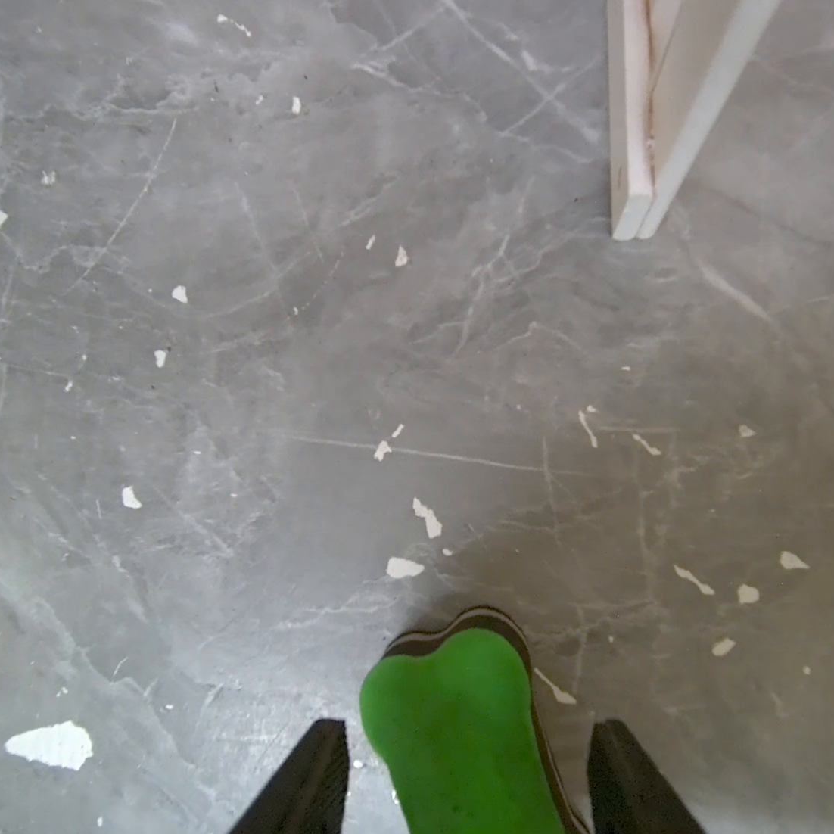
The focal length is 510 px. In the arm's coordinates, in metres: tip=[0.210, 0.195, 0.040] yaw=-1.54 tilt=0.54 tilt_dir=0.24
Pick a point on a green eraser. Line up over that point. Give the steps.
Green eraser: pixel (471, 785)
Where the gripper would land: (470, 711)
Offset right in the image ≈ 0.001 m
Offset up in the image ≈ -0.015 m
Image right, in the arm's axes = (cos(yaw), sin(yaw)) = (cos(-1.54), sin(-1.54)) = (0.031, -1.000)
Image up, in the arm's axes = (-sin(yaw), cos(yaw)) = (1.000, 0.031)
Move = offset right · image right + offset up · image up = 0.001 · (0.031, -1.000) + (-0.015) · (1.000, 0.031) = (-0.015, -0.001) m
New position = tip + move = (0.210, 0.195) + (-0.015, -0.001) = (0.195, 0.194) m
Length of the move = √((-0.015)² + (-0.001)²) = 0.015 m
Lined up to begin with (within 0.02 m)? 0.015 < 0.02, so yes
